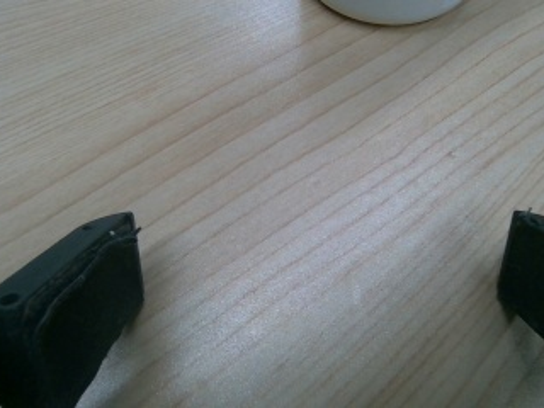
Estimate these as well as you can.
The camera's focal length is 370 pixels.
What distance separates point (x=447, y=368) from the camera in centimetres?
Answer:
about 8.5 cm
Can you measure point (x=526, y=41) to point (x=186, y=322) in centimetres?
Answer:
about 15.1 cm
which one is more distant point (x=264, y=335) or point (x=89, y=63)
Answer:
point (x=89, y=63)
